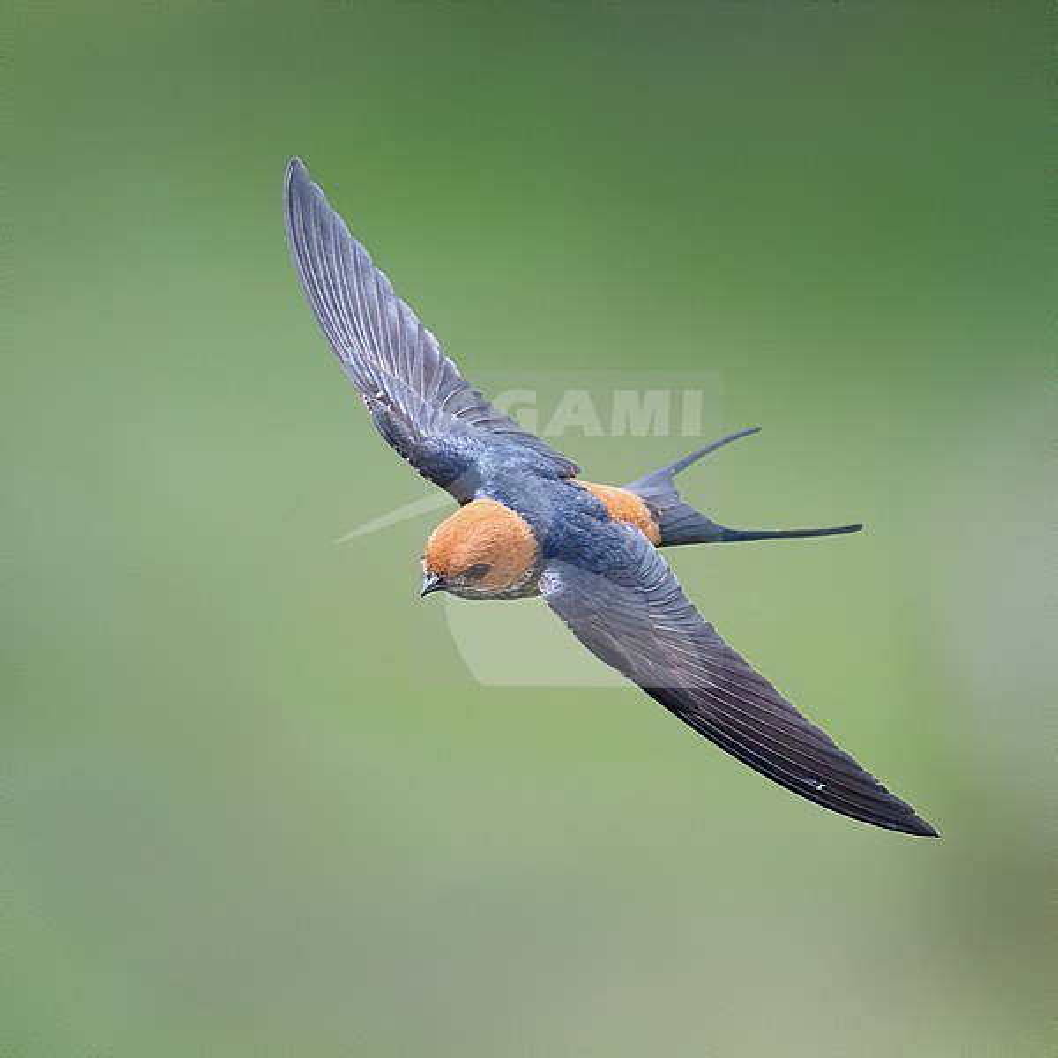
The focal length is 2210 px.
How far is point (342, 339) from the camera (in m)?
0.661
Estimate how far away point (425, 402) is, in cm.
65.9
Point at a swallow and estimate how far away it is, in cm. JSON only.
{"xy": [565, 529], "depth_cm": 61.2}
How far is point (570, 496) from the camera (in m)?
0.621
